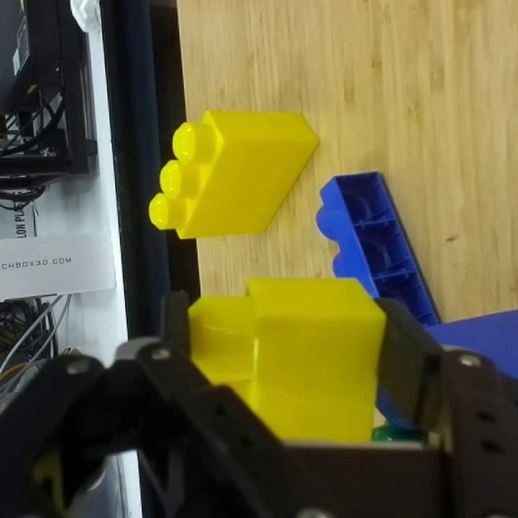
How far should the jaws open to grab the yellow block at (243, 150)?
A: 48.3 cm
B: 22.4 cm
C: 4.8 cm
D: 10.3 cm
Answer: D
distance camera the yellow block at (243, 150)
A: 35.2 cm
B: 18.4 cm
Answer: A
